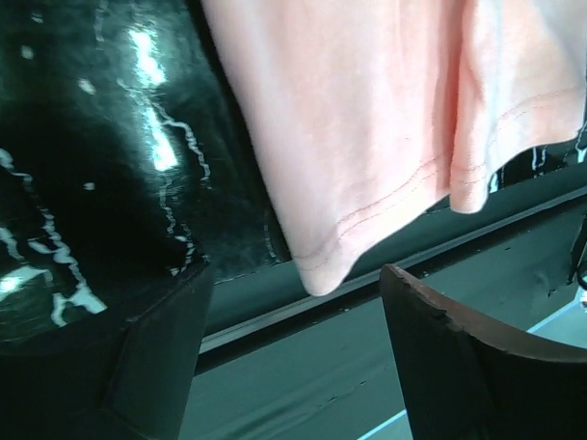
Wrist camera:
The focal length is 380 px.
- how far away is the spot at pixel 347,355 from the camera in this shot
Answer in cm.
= 21.9
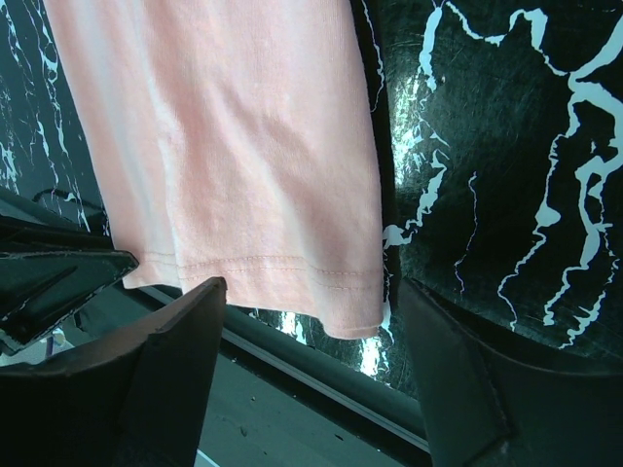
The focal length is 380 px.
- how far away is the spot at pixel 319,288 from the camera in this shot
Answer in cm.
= 16.6
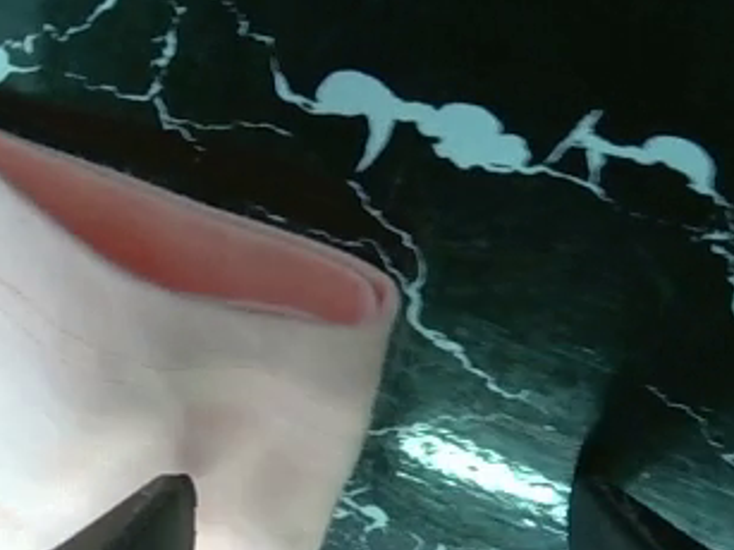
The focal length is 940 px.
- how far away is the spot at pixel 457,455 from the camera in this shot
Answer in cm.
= 15.0
